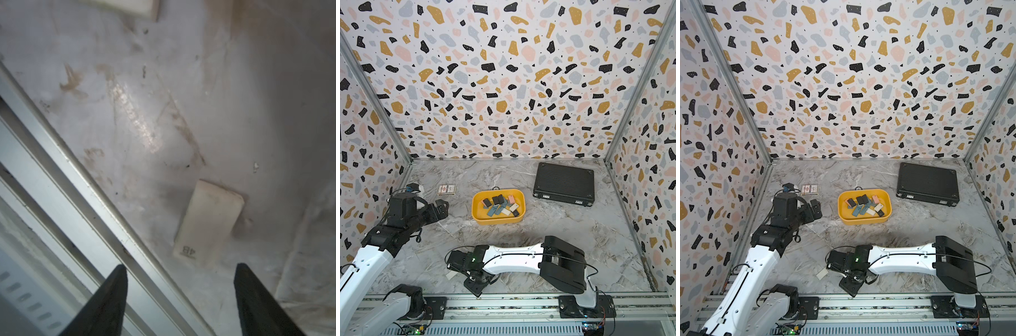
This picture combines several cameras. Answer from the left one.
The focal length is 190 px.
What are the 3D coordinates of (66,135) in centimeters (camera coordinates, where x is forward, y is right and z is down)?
(10.6, -5.4, -1.6)

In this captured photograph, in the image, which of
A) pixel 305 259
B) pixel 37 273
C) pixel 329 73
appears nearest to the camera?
pixel 329 73

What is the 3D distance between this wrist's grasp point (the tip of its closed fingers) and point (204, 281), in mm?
38

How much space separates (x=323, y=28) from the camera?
70 millimetres

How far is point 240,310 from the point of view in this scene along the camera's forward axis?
8.7 cm

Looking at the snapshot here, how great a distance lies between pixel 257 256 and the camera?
0.110 m

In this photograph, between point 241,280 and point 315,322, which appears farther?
point 315,322

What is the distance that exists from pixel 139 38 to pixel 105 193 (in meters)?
0.077

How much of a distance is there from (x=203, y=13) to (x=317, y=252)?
12.8cm

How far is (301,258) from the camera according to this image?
0.105 m

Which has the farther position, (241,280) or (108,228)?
(108,228)

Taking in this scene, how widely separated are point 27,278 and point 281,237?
177 millimetres

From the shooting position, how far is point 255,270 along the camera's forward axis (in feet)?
0.372

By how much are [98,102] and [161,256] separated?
0.093 meters

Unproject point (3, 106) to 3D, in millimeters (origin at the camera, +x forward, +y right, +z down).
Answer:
(108, -88, -31)

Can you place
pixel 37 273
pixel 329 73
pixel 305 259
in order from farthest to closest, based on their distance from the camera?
pixel 37 273
pixel 305 259
pixel 329 73

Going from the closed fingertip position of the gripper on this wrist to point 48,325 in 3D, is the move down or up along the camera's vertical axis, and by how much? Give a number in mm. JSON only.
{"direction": "down", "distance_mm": 70}

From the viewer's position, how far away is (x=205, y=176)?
99mm

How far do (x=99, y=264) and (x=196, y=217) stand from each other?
0.082 m

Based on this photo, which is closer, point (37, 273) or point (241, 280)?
point (241, 280)

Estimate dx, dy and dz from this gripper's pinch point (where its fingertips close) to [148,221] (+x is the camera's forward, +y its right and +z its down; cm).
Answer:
(2.0, -1.9, -2.0)

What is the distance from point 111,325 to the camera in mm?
81

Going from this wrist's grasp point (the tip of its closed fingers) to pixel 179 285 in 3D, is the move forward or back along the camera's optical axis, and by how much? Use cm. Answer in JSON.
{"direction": "forward", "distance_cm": 3.3}

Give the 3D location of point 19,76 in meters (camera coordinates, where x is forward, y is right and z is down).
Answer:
(0.100, -0.074, -0.043)

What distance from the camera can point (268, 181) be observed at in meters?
0.094

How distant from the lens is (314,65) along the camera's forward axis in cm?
7.4

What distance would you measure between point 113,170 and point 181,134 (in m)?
0.043
